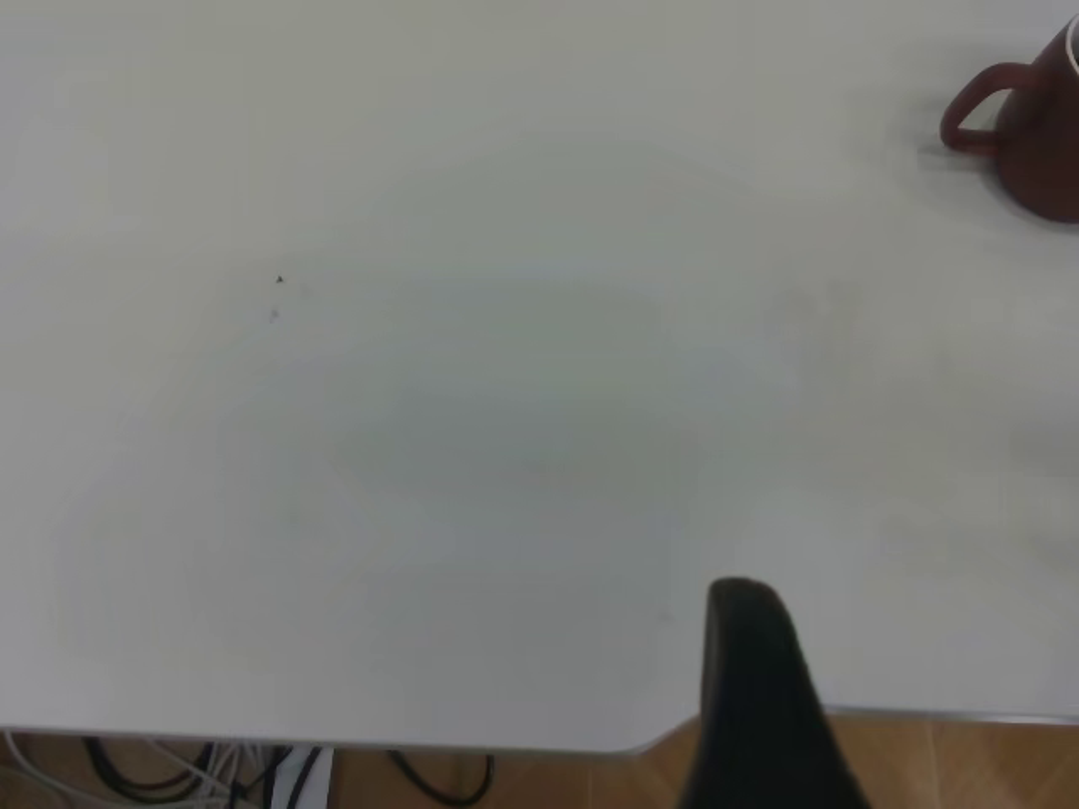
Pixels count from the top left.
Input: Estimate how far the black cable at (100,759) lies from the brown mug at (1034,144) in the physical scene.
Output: About 1.269 m.
